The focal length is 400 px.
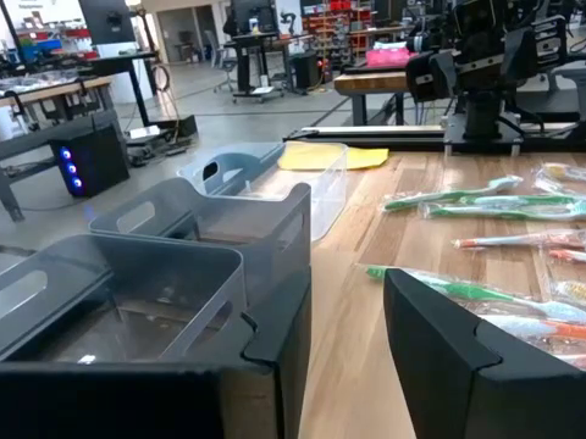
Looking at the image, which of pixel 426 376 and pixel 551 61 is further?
pixel 551 61

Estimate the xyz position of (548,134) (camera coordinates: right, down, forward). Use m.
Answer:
(0.461, -0.153, 0.684)

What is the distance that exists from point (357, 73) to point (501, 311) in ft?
6.391

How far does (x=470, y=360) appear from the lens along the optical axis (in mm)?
59

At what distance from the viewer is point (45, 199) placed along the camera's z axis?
3.677m

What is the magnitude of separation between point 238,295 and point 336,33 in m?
5.875

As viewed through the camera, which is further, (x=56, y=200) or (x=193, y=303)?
(x=56, y=200)

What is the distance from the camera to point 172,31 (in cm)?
597.8

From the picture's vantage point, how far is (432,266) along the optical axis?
0.403 metres

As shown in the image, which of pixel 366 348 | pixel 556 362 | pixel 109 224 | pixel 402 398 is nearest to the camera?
pixel 556 362

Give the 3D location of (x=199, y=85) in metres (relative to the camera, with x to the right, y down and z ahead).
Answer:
(-1.448, -2.083, 6.252)

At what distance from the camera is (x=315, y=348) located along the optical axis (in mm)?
324

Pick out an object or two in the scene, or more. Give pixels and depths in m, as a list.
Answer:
- grey bins [153, 281]: 0.389 m

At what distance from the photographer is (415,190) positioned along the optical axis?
581 mm

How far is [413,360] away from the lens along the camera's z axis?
0.268 feet

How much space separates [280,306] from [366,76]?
6.892 ft

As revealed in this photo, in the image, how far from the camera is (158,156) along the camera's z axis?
14.694 feet

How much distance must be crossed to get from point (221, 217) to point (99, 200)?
10.842 ft
